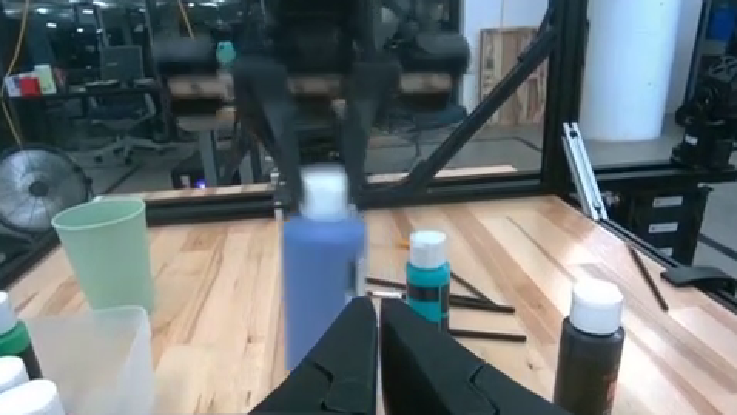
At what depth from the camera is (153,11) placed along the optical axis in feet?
12.63

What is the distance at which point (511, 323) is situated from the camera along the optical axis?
443 millimetres

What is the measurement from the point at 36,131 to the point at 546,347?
13.727 feet

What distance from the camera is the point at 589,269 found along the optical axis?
53.5 centimetres

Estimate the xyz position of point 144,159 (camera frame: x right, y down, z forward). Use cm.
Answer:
(-171.0, -36.3, 372.9)

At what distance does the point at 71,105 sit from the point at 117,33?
678mm

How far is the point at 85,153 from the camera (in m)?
3.60

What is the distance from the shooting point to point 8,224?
2651mm

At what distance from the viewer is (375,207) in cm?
74.8

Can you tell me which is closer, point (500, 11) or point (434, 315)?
point (434, 315)

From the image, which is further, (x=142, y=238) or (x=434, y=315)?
(x=142, y=238)

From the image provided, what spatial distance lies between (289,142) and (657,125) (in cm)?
403.8

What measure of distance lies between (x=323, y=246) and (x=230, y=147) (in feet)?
6.68

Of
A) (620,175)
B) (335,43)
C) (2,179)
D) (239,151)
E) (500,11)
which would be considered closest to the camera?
(335,43)

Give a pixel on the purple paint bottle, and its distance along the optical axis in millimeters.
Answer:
(319,266), 276 millimeters

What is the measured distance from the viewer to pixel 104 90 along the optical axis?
12.004 feet

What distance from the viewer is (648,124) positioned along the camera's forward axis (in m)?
3.68

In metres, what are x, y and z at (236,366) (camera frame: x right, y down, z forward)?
(-0.108, 0.129, 0.395)
